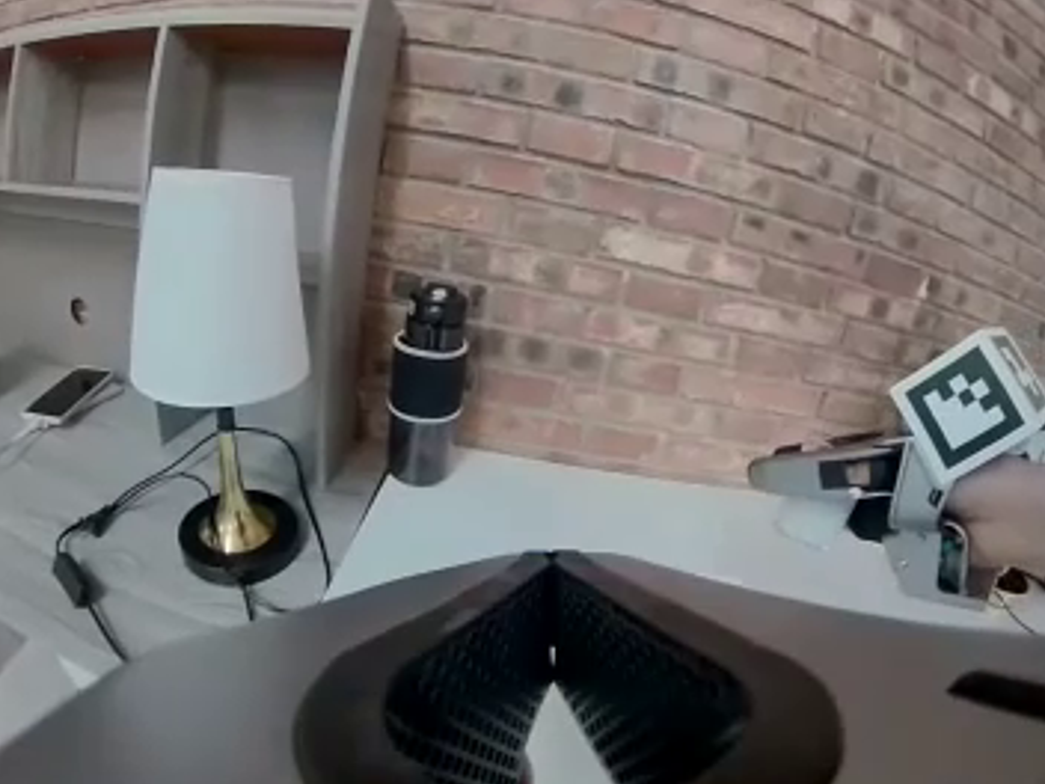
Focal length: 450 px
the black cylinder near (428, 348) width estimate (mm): 88
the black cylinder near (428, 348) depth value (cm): 50
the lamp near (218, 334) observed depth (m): 0.29
